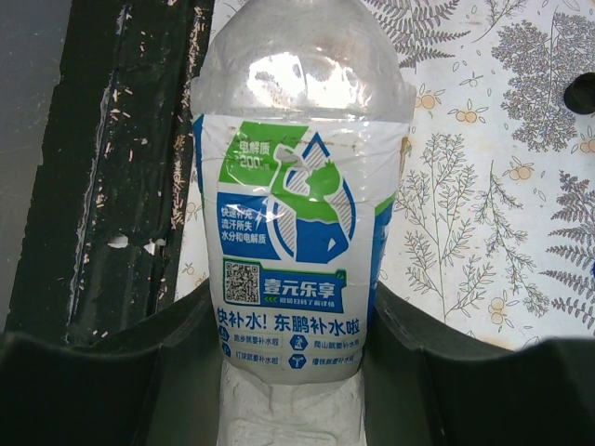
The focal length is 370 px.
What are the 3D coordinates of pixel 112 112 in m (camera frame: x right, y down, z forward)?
(-0.169, -0.105, 0.331)

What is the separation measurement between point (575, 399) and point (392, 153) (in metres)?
0.066

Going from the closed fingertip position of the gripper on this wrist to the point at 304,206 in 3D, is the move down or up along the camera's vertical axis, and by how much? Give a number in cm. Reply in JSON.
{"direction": "up", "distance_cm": 2.4}

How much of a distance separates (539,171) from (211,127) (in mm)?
287

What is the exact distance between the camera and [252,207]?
0.090 m

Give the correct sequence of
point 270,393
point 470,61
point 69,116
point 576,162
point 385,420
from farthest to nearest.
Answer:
point 69,116, point 470,61, point 576,162, point 270,393, point 385,420

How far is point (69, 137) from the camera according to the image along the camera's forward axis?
32.7cm

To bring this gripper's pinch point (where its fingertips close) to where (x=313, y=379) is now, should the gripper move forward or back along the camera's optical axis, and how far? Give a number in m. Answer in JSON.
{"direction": "back", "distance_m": 0.050}

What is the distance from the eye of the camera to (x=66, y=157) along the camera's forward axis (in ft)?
1.061

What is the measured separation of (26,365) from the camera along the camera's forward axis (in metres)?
0.036

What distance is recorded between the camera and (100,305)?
0.966 feet

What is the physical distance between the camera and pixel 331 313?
3.71 inches

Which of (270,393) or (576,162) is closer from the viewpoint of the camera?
(270,393)

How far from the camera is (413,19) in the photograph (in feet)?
1.056

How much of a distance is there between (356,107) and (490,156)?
9.82 inches

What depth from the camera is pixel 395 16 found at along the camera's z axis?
324 mm

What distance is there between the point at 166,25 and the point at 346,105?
34.4 centimetres

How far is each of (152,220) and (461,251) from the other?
25.1 centimetres

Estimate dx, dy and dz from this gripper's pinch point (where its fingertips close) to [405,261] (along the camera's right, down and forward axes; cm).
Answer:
(8.3, 0.7, 12.8)

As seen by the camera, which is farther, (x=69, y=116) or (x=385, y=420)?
(x=69, y=116)

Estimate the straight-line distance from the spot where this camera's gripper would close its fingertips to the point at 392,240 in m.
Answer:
0.153

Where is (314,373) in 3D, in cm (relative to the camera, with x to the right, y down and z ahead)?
(0.5, 4.0, 9.9)

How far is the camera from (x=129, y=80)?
338 millimetres

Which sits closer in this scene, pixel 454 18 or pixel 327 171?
pixel 327 171

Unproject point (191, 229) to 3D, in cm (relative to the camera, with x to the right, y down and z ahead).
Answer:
(-8.6, 0.2, 29.8)

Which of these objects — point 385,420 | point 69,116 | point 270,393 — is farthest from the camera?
point 69,116
